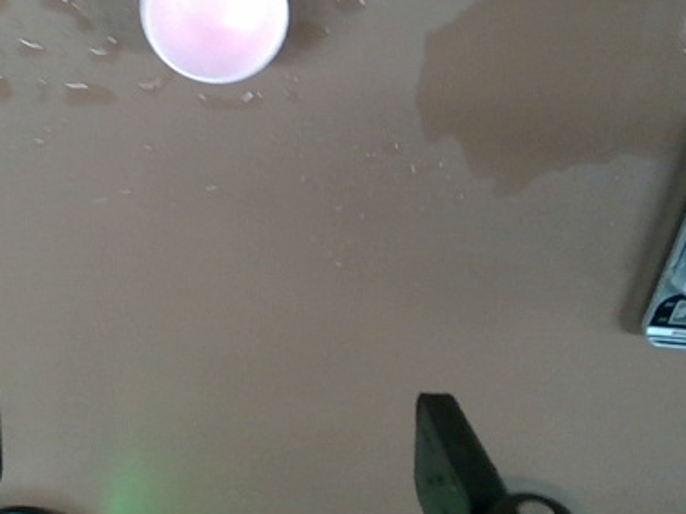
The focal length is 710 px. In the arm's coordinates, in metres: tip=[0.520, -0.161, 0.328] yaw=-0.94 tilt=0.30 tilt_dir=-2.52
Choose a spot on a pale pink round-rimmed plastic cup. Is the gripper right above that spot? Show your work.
Pale pink round-rimmed plastic cup: pixel (214, 2)
Spot straight below the gripper: (237, 66)
Gap right in the image ≈ -0.012 m
Gap up in the image ≈ 0.048 m
Image right, in the arm's axes = (cos(yaw), sin(yaw)) = (cos(-0.94), sin(-0.94)) = (0.590, -0.808)
Image up, in the arm's axes = (-sin(yaw), cos(yaw)) = (0.808, 0.590)
Move = gap right × image right + gap up × image up = -0.012 × (0.590, -0.808) + 0.048 × (0.808, 0.590) = (0.032, 0.038) m
Target = tip + move = (0.520, -0.161) + (0.032, 0.038) = (0.552, -0.123) m
Length of the move = √(0.032² + 0.038²) = 0.050 m
Lined up (within 0.02 m)? 0.050 ≥ 0.02, so no
